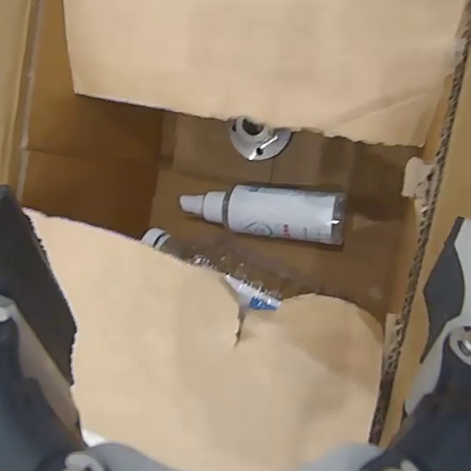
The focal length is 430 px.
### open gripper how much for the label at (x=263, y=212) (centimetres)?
3.8

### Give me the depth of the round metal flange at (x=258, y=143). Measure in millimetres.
363

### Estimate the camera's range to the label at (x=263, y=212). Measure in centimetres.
33.4

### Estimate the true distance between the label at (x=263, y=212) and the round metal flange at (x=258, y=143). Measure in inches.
2.5

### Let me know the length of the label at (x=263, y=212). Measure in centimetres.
8.6

